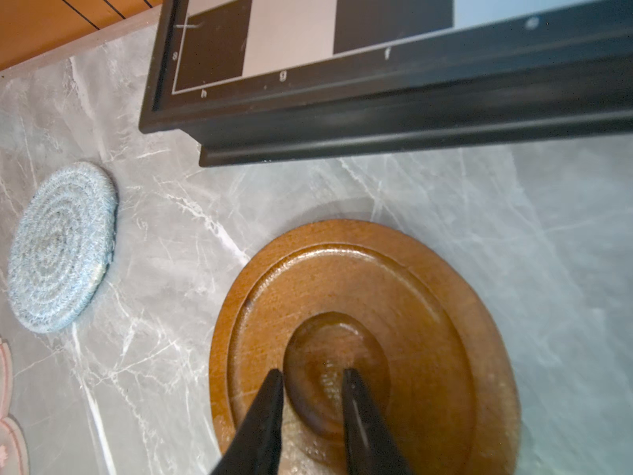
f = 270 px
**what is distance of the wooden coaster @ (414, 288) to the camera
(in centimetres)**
9.3

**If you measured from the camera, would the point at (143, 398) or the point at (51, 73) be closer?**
point at (143, 398)

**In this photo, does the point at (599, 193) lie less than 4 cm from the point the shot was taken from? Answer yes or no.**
No.

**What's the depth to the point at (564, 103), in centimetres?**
8.4

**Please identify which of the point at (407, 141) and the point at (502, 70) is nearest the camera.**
point at (502, 70)

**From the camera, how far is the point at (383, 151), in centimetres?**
11.3

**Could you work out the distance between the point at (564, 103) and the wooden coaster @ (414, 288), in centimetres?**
7.2

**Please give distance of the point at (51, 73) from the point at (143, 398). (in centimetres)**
27.7

